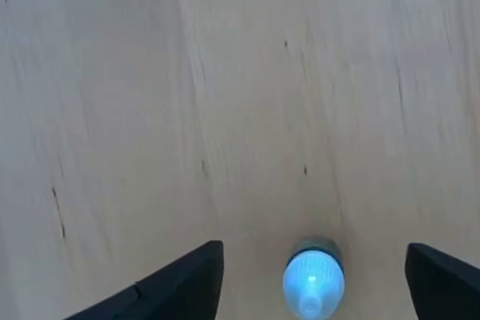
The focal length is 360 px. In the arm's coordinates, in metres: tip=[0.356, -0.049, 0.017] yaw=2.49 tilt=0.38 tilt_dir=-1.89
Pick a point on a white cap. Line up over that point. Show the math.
White cap: pixel (313, 286)
Going straight down, the gripper lands at: (313, 257)
Offset right in the image ≈ 0.001 m
Offset up in the image ≈ -0.006 m
Image right, in the arm's axes = (cos(yaw), sin(yaw)) = (cos(2.49), sin(2.49)) = (-0.795, 0.606)
Image up, in the arm's axes = (-sin(yaw), cos(yaw)) = (-0.606, -0.795)
Move = offset right × image right + offset up × image up = 0.001 × (-0.795, 0.606) + (-0.006) × (-0.606, -0.795) = (0.003, 0.005) m
Goal = tip + move = (0.356, -0.049) + (0.003, 0.005) = (0.359, -0.044) m
Length of the move = √(0.003² + 0.005²) = 0.006 m
Lined up already (within 0.02 m)? 0.006 < 0.02, so yes
